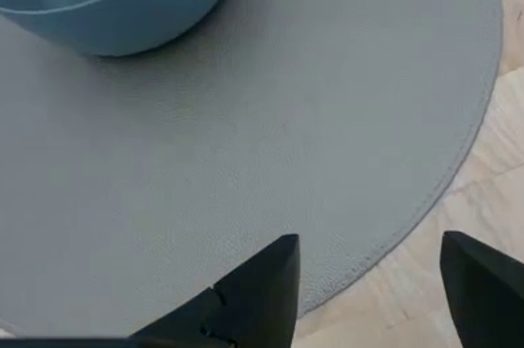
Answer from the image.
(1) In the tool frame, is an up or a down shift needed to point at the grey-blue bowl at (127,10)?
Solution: up
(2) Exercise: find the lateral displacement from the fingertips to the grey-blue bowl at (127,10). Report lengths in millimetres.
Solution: left 111
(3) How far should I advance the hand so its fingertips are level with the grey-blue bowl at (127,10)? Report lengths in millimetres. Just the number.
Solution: 137
